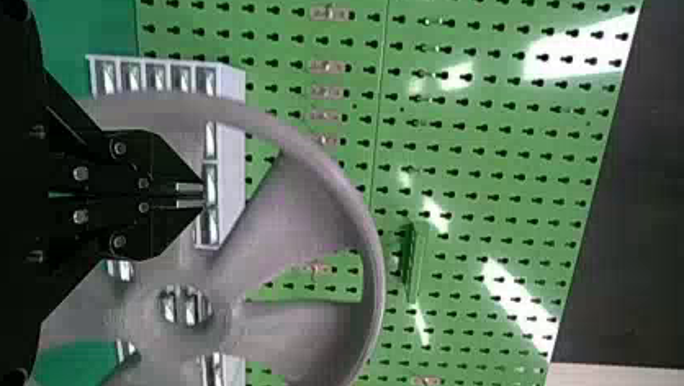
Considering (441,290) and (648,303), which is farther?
(648,303)

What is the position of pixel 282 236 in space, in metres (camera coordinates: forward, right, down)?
(0.256, -0.043, 0.031)

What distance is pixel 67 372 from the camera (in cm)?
59.4

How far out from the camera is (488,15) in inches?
27.19

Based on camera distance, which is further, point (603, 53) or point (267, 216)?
point (603, 53)

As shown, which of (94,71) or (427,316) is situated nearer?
(94,71)

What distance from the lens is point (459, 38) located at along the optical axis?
70.1cm

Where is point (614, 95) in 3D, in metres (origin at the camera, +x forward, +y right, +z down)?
(0.725, 0.565, -0.202)

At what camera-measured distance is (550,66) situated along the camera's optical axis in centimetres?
71.2

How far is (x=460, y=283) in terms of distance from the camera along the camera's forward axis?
833 mm

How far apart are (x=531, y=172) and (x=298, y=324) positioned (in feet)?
2.21

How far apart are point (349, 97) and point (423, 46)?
0.596 ft

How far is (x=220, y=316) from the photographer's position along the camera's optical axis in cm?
24.6

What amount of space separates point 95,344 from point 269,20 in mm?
702

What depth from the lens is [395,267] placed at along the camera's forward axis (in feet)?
2.71

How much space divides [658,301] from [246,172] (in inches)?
43.64

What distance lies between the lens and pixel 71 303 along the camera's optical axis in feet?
0.79

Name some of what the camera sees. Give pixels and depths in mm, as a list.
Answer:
- wheel (295, 216): 257 mm
- hub (221, 314): 246 mm
